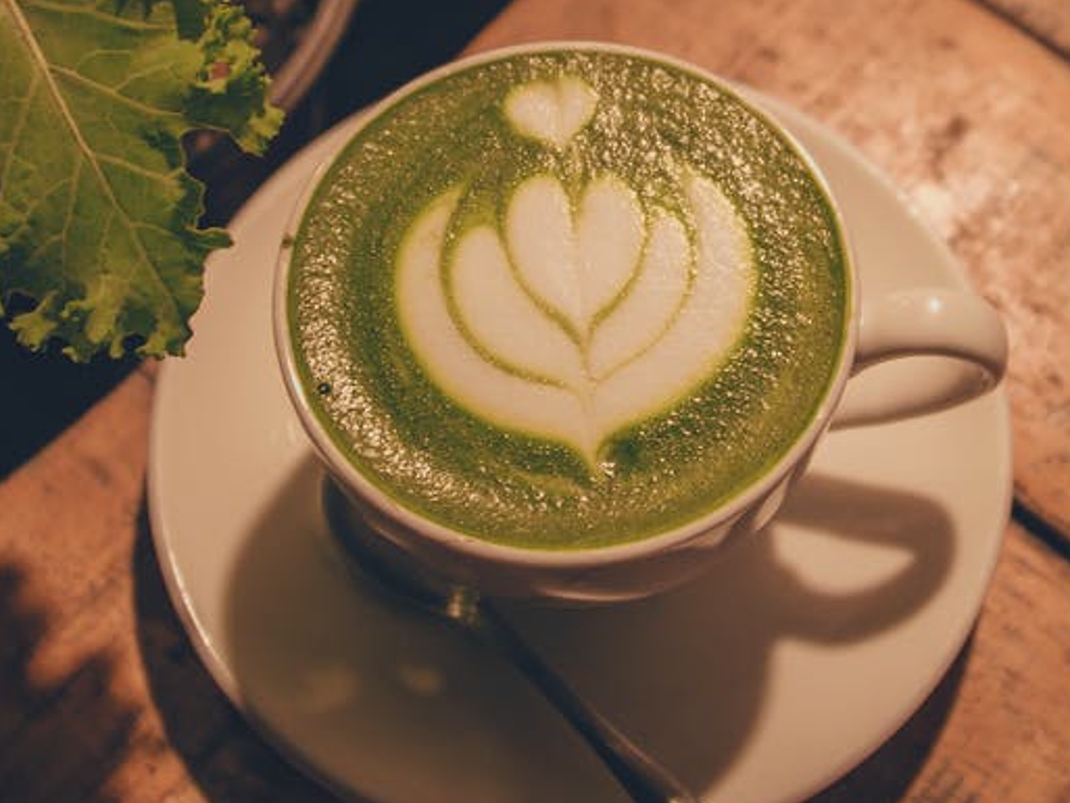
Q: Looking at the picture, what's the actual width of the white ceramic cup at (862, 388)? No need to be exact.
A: 3 inches
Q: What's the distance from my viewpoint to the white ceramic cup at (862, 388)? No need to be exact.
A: 11 inches
